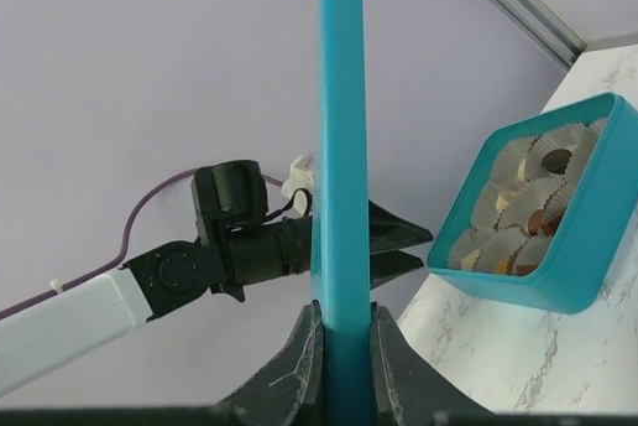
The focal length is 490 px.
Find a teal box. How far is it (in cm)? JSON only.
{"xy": [564, 285], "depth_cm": 37.5}
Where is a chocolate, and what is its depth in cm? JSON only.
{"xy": [555, 161], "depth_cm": 48.7}
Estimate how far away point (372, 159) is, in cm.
64.3
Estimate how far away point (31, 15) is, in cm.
51.9
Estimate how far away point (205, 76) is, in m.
0.573
